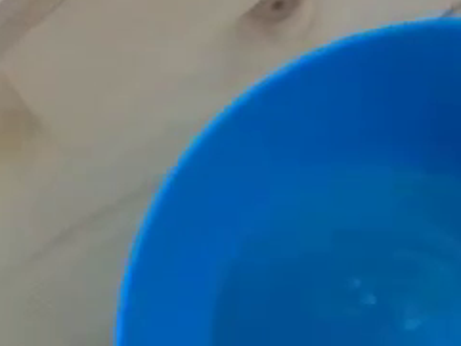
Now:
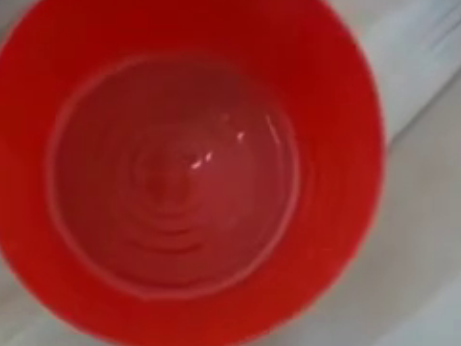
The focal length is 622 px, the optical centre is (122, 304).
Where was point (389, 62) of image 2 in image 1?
out of view
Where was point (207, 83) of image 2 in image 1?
out of view
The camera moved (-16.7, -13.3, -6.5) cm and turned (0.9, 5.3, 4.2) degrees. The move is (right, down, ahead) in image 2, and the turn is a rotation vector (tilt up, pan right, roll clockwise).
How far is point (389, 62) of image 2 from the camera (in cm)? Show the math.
Same point in image 1: out of view, so can't triangulate
Depth ~ 22.8 cm
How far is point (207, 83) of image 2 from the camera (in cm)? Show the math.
Same point in image 1: out of view, so can't triangulate
Depth ~ 22.8 cm
